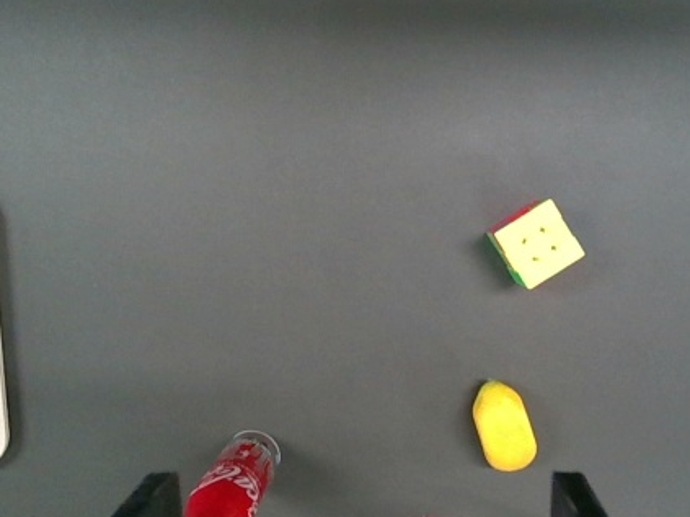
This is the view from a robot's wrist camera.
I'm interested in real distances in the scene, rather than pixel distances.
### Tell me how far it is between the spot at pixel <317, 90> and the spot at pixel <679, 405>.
45.1 cm

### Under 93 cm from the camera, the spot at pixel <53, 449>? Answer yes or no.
Yes

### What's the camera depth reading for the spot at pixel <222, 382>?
59.8 cm

